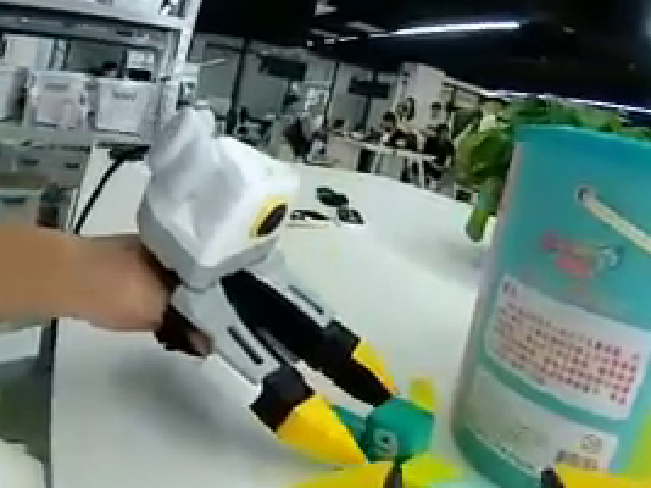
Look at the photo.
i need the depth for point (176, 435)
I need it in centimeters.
26.9 centimeters

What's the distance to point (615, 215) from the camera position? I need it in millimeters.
205 millimeters

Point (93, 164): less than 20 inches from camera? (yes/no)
no

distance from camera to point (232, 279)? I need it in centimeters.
30.9 centimeters

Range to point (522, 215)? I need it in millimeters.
259 millimeters

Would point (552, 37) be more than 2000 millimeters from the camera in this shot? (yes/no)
yes

